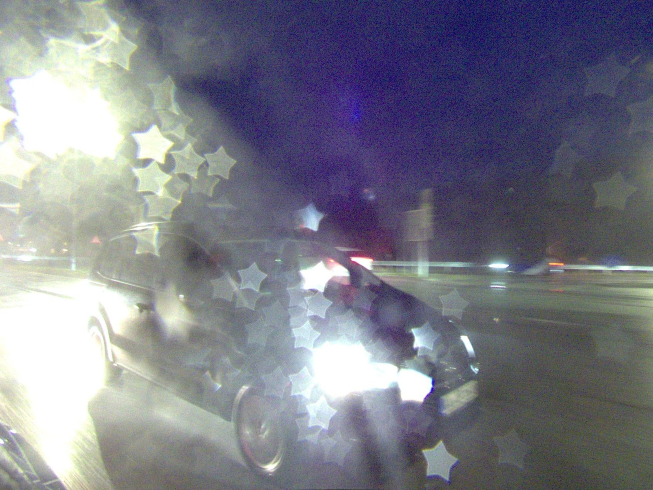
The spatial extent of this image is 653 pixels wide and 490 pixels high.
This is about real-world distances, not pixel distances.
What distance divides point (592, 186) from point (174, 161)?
18.7 metres

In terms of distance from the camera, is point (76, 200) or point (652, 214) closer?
point (652, 214)

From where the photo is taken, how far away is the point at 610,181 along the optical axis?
53.8 ft

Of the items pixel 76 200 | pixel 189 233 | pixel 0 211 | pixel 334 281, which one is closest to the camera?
pixel 189 233

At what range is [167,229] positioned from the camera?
4.10m

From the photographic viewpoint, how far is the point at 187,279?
581 cm

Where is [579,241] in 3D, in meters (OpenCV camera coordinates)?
(10.85, -0.12, 17.11)

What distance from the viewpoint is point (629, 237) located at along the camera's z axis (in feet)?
52.7

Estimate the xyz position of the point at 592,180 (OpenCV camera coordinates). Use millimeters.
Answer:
(11233, -2650, 16828)

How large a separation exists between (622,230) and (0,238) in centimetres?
4733

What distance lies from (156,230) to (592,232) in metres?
18.4

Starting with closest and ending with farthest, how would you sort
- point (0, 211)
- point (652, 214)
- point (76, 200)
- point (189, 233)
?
point (189, 233) → point (652, 214) → point (76, 200) → point (0, 211)

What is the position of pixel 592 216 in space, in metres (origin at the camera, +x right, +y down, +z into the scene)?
(11.26, -1.17, 16.85)

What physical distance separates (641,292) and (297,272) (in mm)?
17107

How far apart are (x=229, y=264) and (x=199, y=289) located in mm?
1042

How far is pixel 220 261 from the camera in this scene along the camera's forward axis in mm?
5053

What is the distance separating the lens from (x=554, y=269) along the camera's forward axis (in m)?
24.4

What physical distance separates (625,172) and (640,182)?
2.14 ft

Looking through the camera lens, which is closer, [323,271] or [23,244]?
[323,271]

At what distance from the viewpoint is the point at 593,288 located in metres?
16.8

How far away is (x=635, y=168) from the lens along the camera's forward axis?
15788mm

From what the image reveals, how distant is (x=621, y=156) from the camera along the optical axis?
16.1 meters
